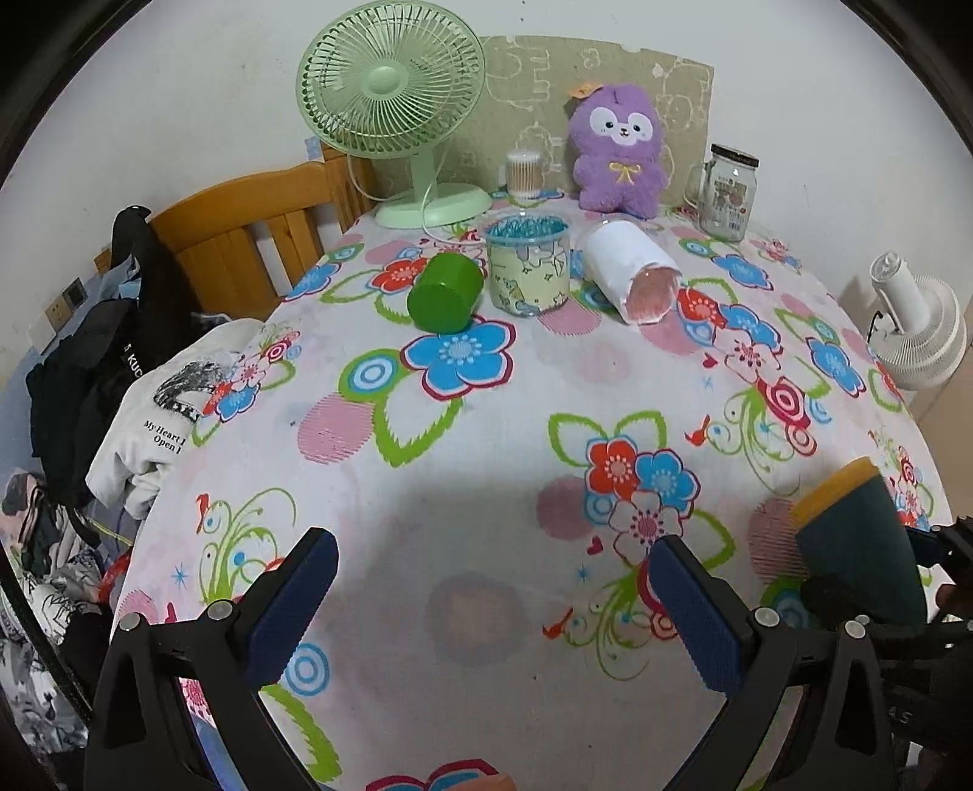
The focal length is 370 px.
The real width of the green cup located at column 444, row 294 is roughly 5.0 cm.
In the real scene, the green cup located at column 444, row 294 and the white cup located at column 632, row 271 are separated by 14.1 cm, point to point.
